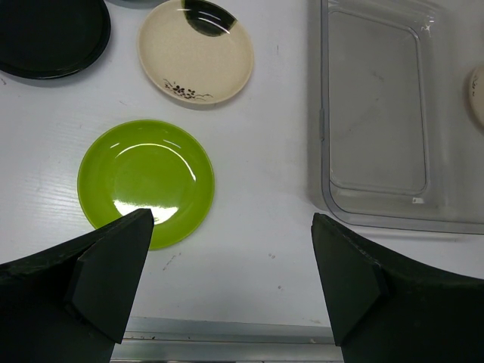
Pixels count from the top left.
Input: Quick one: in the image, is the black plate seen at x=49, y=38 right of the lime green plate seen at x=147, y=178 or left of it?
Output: left
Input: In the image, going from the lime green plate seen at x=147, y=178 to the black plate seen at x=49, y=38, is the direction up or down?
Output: up
